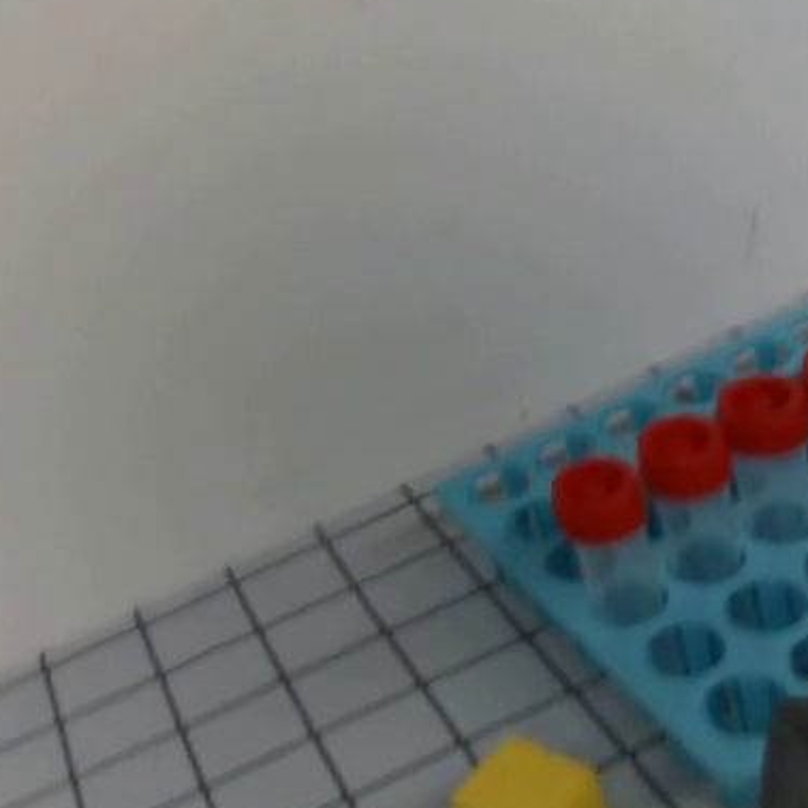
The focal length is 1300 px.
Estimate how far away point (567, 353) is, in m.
0.68
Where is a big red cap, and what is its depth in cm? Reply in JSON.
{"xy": [597, 494], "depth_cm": 46.3}
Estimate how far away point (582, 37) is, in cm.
59.6
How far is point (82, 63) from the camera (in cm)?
52.7
